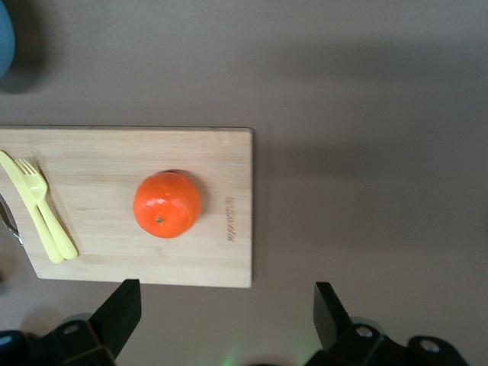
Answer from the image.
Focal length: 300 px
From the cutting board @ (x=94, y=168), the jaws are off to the right as seen in the photo.
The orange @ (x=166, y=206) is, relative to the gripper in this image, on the left.
